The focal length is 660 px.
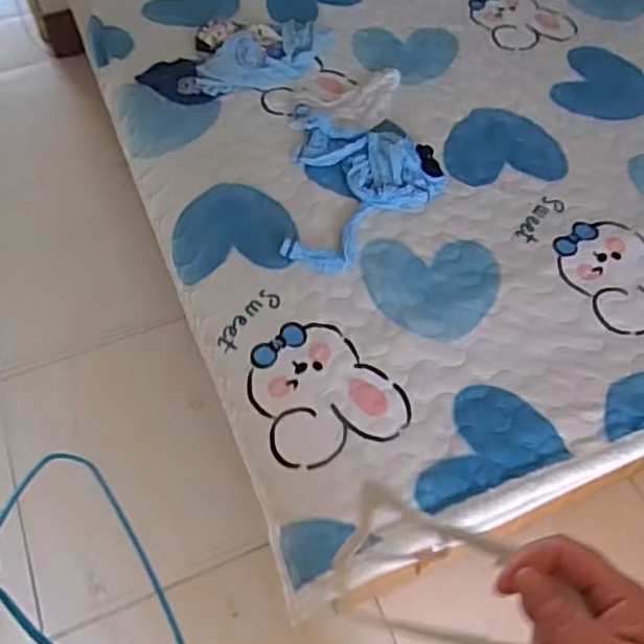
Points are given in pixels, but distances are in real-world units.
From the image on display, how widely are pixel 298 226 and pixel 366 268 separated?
152 millimetres

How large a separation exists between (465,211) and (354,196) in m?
0.214

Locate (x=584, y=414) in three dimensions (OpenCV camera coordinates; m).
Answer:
(0.409, 0.144, 1.026)

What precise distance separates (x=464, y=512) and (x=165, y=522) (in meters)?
0.670

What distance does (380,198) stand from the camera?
49.84 inches

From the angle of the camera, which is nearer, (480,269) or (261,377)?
(261,377)

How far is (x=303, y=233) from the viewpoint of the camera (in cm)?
121.2

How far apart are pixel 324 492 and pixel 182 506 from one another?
1.669ft

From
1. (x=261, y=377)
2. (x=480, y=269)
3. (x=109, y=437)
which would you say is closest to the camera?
(x=261, y=377)

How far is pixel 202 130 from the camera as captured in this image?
1370 mm

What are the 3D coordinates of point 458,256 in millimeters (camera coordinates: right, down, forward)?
(248, -119, 1199)

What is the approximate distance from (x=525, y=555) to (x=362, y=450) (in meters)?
0.648

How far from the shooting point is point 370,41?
1.537 meters

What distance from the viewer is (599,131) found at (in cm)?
140.2

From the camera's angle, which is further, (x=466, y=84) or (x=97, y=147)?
(x=97, y=147)

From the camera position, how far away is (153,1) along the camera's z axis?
5.318ft

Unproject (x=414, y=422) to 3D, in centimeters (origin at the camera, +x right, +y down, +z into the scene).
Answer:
(14.3, 15.5, 101.6)

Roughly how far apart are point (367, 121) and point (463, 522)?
84.4 cm

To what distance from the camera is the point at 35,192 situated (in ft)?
6.517

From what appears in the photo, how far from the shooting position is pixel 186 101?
1.415 metres

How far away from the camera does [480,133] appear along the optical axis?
1378mm

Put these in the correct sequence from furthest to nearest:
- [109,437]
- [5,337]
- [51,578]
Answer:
[5,337] > [109,437] > [51,578]

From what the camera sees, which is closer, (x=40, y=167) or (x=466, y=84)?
(x=466, y=84)
